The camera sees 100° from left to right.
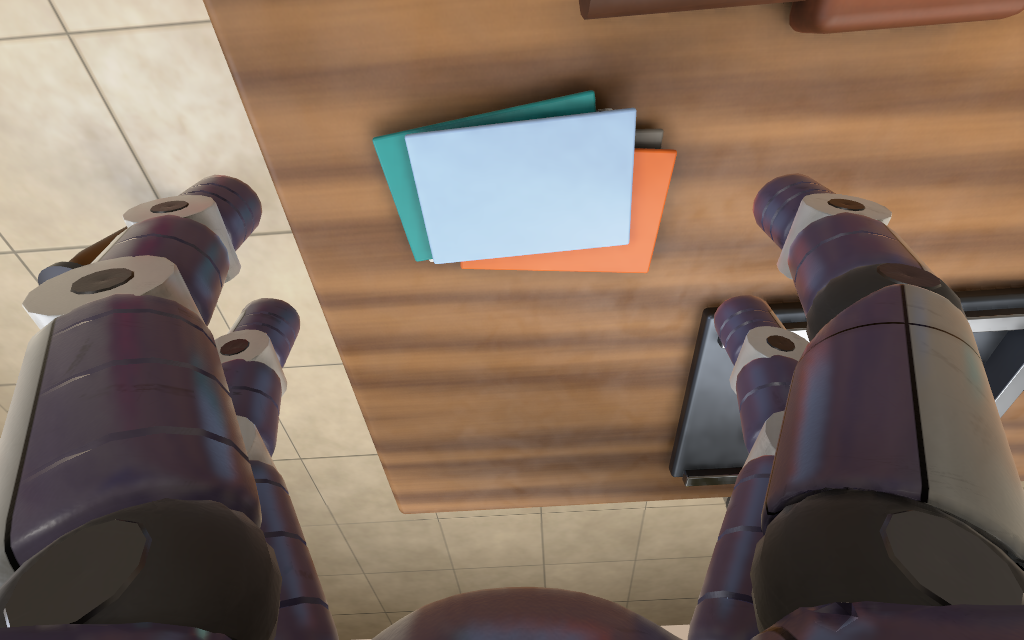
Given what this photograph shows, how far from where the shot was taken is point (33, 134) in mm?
978

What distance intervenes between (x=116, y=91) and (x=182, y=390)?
50.16 inches

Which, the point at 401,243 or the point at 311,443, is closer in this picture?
the point at 401,243

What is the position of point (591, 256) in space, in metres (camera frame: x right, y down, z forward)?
(0.054, -0.043, 0.291)

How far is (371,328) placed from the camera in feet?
1.12

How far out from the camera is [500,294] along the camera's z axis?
1.068 feet

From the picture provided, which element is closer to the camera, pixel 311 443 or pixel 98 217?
pixel 98 217

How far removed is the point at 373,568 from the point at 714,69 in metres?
2.46

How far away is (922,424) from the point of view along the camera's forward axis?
2.48 inches

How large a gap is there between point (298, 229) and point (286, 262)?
99.7 centimetres

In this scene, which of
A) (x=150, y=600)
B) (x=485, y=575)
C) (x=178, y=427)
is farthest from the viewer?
(x=485, y=575)

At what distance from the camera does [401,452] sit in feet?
1.41

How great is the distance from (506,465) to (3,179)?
1433 millimetres

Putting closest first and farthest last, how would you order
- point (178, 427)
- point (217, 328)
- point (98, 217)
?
point (178, 427), point (98, 217), point (217, 328)

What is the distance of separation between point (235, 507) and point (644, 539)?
2278mm

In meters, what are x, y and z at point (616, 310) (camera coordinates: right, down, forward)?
(0.081, -0.007, 0.335)

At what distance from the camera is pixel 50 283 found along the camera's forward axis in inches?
3.91

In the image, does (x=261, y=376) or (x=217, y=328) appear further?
(x=217, y=328)

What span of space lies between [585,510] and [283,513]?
1943mm

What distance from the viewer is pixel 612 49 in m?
0.24

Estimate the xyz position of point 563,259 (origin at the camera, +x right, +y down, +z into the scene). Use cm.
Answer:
(3.5, -4.1, 29.2)

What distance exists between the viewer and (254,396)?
0.16m

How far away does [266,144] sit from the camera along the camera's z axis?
262 mm
